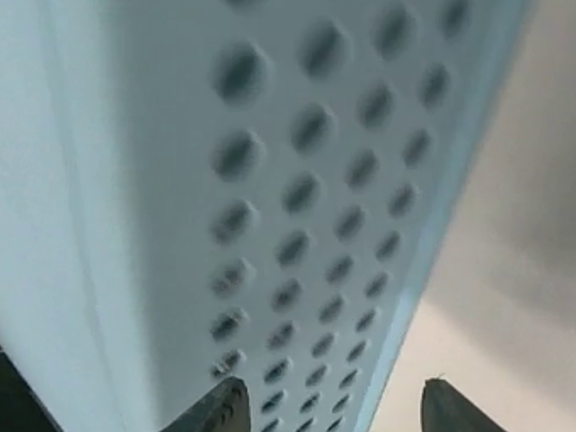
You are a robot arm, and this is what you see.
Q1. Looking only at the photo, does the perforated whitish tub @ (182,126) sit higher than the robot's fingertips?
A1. Yes.

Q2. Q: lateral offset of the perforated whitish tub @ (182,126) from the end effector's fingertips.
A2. Maybe 22 millimeters left.

